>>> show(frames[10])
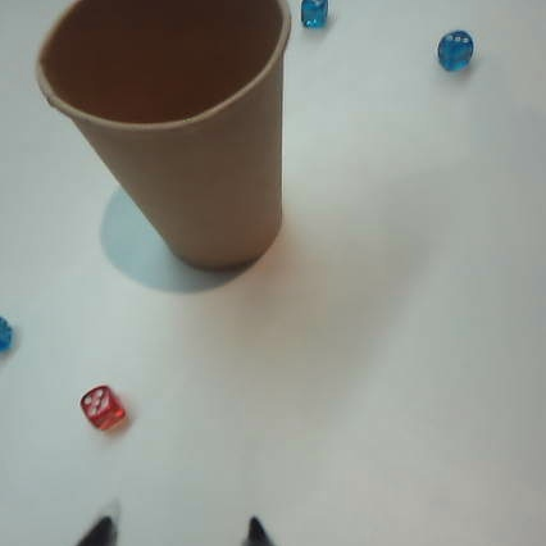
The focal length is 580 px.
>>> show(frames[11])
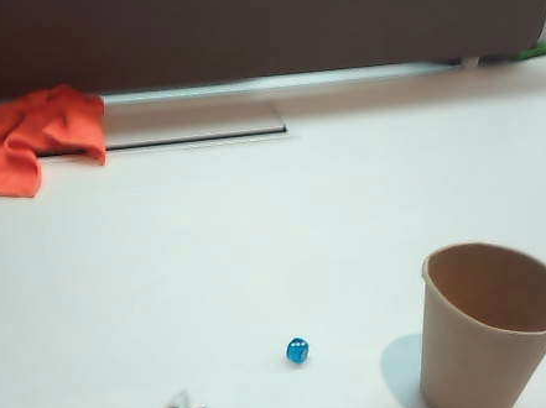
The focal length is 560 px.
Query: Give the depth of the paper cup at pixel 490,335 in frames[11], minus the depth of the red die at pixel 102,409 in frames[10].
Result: 6.8cm
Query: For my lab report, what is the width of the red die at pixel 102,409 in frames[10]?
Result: around 1.3cm
